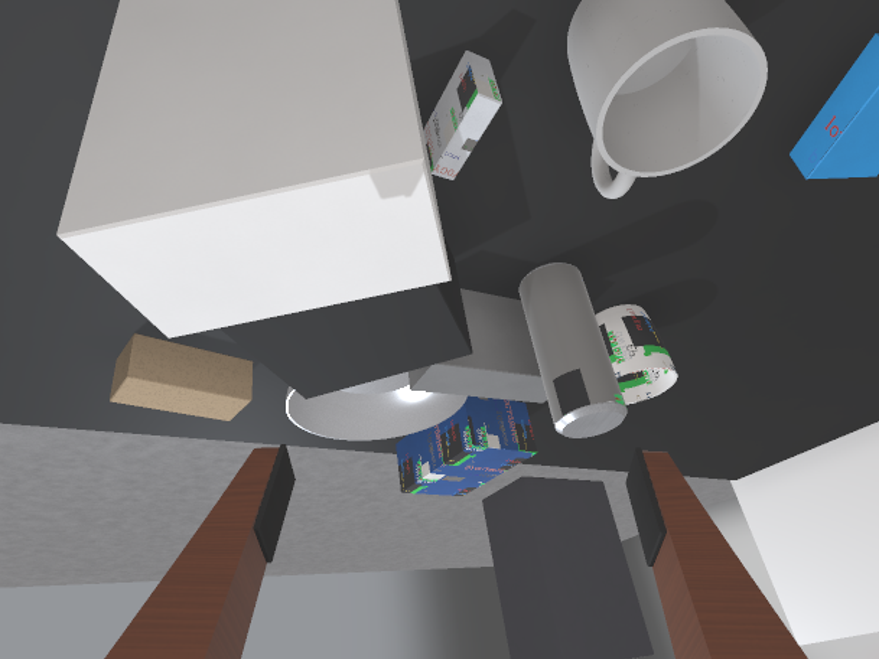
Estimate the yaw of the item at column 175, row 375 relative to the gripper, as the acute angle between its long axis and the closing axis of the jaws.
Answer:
42°
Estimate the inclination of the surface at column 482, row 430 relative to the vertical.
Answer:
0°
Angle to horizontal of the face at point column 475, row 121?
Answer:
0°
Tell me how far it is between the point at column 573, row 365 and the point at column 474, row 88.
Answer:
20.4 cm
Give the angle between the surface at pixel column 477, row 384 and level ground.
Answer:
0°
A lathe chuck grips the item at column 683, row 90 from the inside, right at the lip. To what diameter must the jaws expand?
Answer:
7.3 cm
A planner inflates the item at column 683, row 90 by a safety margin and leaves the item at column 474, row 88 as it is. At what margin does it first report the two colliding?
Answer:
3.9 cm
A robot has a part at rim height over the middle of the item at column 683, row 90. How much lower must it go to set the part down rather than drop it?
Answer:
6.2 cm
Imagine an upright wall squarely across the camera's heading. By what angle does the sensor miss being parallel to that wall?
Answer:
33°
